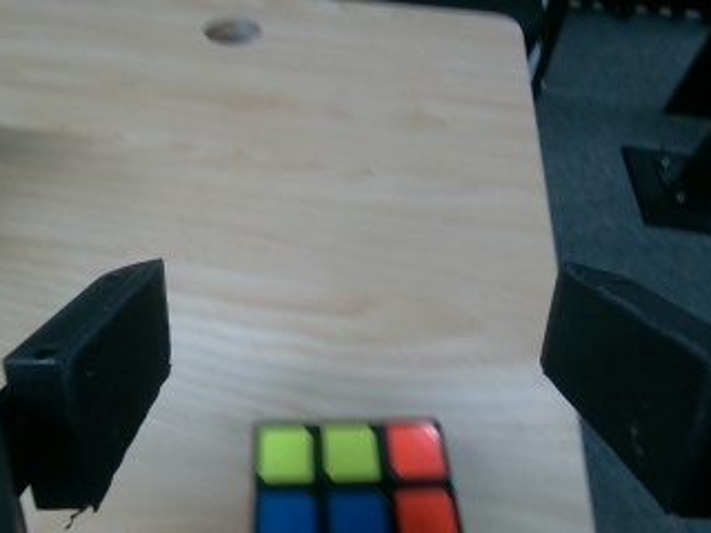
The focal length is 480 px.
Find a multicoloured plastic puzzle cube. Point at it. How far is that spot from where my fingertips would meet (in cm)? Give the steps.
Where the fingertips would meet: at (346, 294), depth: about 11.2 cm
Multicoloured plastic puzzle cube: at (352, 476), depth: about 13.2 cm
Ahead = object depth - fingertip depth = 13.2 - 11.2 = 2.0 cm
Right of the fingertips: about 0.3 cm
Down from the fingertips: about 5.1 cm
Distance = sqrt(ahead^2 + right^2 + down^2) = sqrt(2.0^2 + 0.3^2 + 5.1^2) = 5.5 cm
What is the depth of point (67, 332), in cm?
6.5
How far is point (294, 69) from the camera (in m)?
0.380
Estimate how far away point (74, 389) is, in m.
0.061
